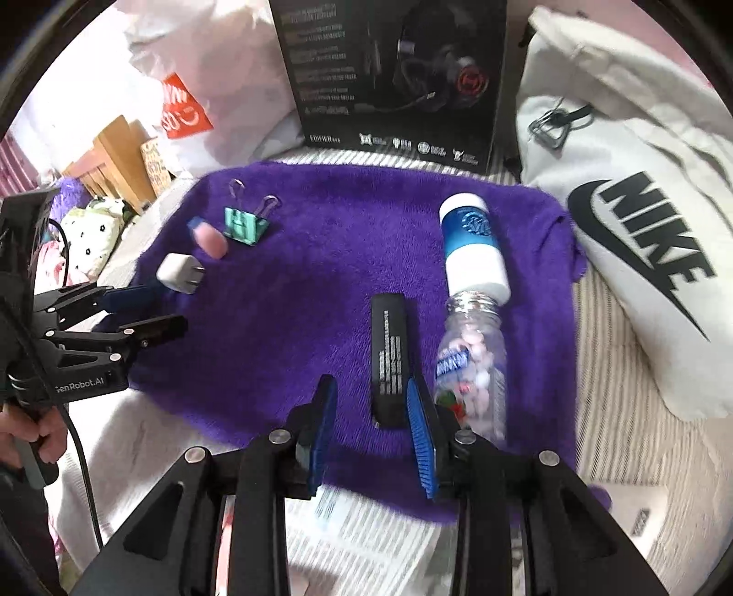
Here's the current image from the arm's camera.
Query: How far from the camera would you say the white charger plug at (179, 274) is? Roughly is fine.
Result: Approx. 19 cm.
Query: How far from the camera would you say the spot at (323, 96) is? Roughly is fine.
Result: Approx. 22 cm.
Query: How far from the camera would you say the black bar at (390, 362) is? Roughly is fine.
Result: Approx. 15 cm.
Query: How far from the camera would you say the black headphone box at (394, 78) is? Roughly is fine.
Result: Approx. 19 cm.
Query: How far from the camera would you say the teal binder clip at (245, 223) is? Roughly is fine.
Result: Approx. 21 cm.
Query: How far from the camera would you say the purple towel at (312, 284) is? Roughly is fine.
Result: Approx. 19 cm.
